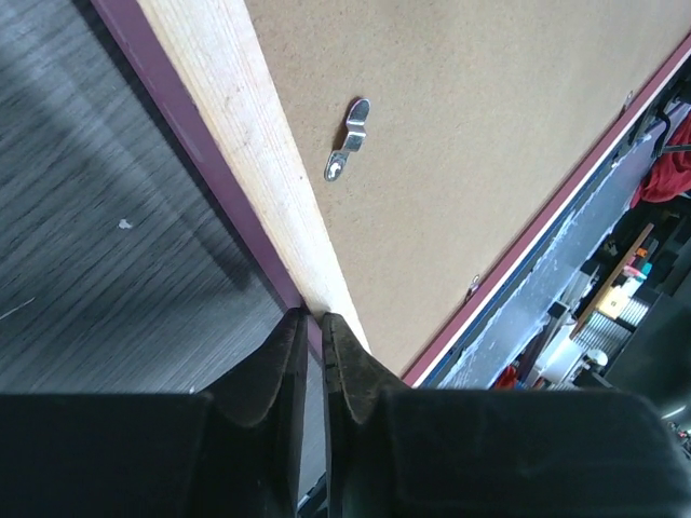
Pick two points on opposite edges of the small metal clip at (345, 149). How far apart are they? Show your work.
True size ≈ 2.4 cm
Edge pixels: (333, 180), (367, 100)
Size in pixels = √((367 - 333)² + (180 - 100)²) = 87 px
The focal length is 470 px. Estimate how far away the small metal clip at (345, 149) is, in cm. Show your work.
Depth = focal length · true size / size in pixels = 470 · 2.4 / 87 = 13.0 cm
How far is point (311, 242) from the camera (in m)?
0.125
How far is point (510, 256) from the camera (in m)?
0.339
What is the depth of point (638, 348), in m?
3.124
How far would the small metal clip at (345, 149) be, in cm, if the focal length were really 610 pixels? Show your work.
Depth = focal length · true size / size in pixels = 610 · 2.4 / 87 = 16.8 cm
